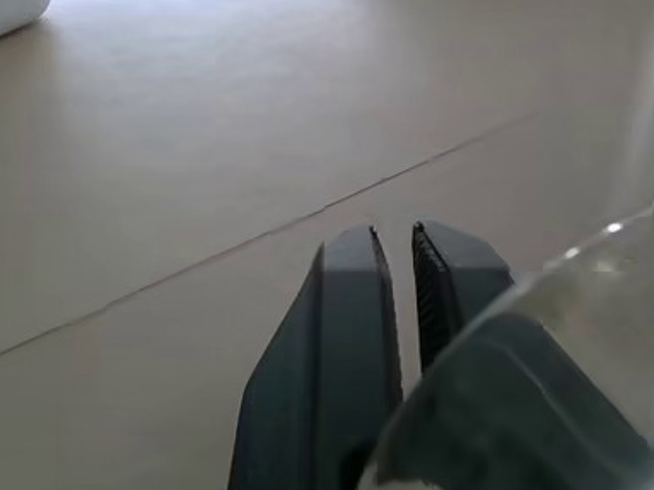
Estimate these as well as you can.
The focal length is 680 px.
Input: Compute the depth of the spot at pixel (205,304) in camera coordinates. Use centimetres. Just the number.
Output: 17.8
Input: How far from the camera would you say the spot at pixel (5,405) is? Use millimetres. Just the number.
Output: 156
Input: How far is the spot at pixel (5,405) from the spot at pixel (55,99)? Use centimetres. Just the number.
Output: 15.2
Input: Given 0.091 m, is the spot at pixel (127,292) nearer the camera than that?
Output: No
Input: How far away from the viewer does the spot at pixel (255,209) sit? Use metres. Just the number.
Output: 0.208
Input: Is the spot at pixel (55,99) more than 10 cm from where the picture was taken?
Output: Yes
